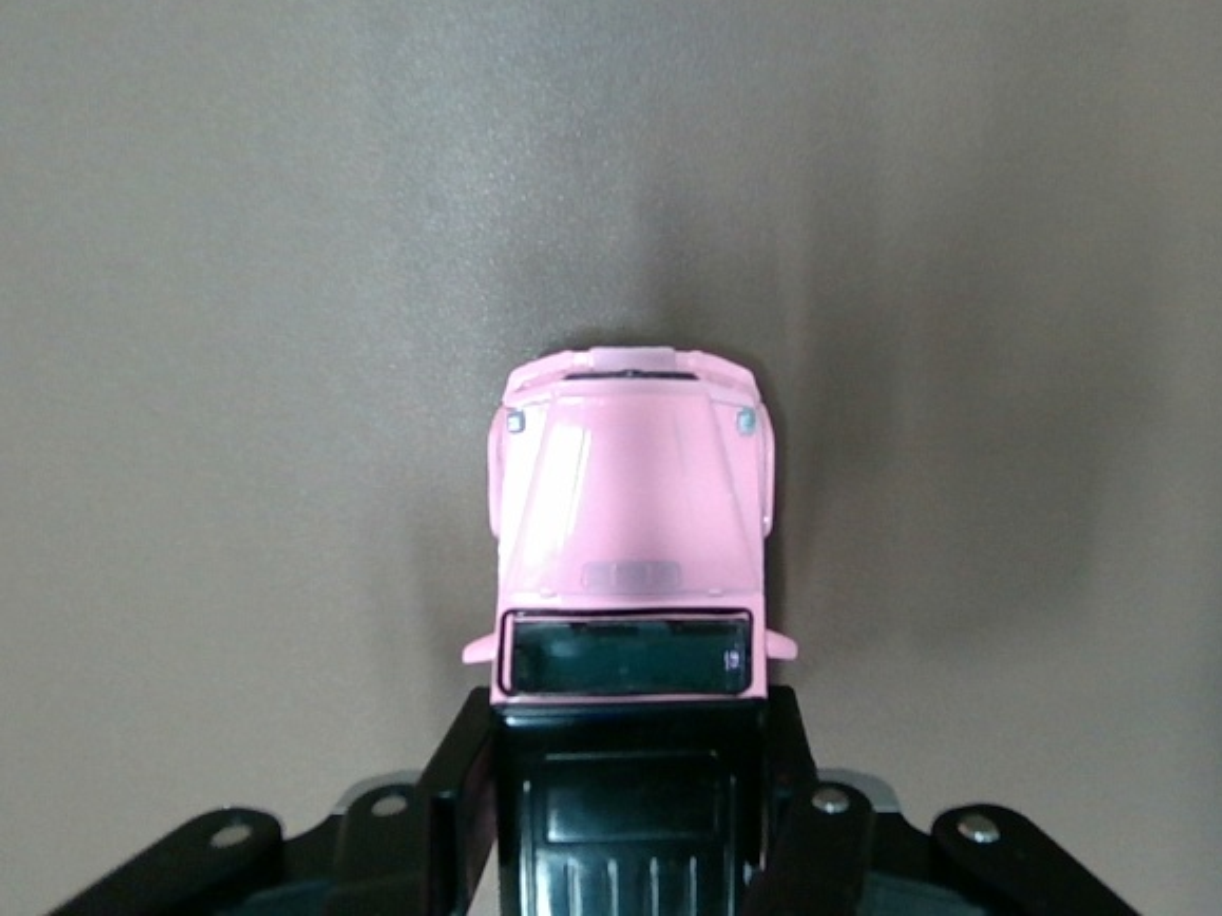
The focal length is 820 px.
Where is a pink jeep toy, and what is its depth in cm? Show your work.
Pixel: (629, 456)
Opposite edges: (622, 348), (631, 698)
Size in the image = √((631 - 622)² + (698 - 348)²) = 350 px
Physical size ≈ 6.0 cm
Distance from the camera = focal length × physical size / size in the image = 820 × 6.0 / 350 = 14.1 cm
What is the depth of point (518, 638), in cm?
13.5
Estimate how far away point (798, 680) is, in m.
0.174
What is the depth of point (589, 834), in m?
0.131
